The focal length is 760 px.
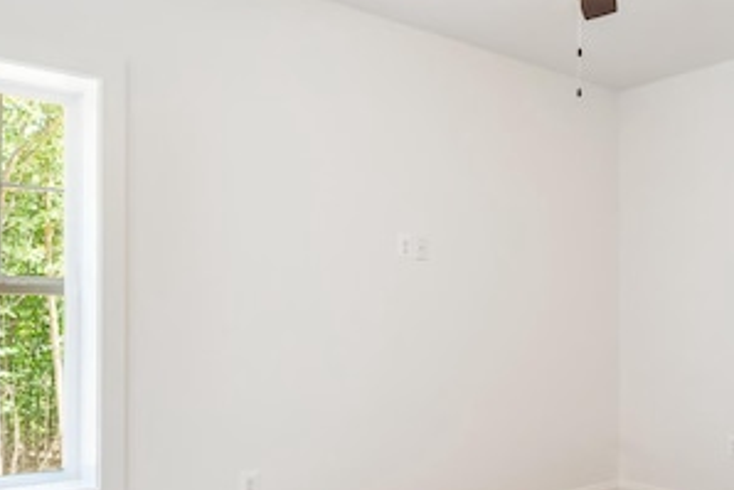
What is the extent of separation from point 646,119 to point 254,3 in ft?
7.83

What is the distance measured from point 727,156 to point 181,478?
3235 mm

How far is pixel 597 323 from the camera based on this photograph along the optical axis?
14.7ft

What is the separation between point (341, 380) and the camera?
3573 mm

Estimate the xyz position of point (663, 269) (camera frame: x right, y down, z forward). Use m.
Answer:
(1.79, 0.14, 4.35)

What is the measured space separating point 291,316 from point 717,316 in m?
2.36

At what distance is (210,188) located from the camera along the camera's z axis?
3357 millimetres

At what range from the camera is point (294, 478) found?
134 inches

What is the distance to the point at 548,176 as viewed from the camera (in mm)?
4380

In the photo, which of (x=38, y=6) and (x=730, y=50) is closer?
(x=38, y=6)

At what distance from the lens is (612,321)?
4565 millimetres

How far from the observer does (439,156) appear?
399 cm

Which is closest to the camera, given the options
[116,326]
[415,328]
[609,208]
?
[116,326]

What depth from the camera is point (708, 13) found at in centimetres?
348

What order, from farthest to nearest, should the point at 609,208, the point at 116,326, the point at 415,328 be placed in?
the point at 609,208 > the point at 415,328 > the point at 116,326

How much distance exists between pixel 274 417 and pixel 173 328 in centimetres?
57

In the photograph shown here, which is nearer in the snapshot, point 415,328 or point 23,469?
point 23,469

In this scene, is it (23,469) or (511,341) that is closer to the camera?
(23,469)

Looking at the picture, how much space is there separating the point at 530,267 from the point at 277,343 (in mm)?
1583

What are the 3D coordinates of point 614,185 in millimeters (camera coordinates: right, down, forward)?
(1564, -377, 4669)

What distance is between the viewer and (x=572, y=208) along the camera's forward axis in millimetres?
4462

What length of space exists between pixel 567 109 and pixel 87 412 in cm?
302

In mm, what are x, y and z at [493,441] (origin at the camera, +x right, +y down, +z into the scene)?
(690, 1077, 4002)
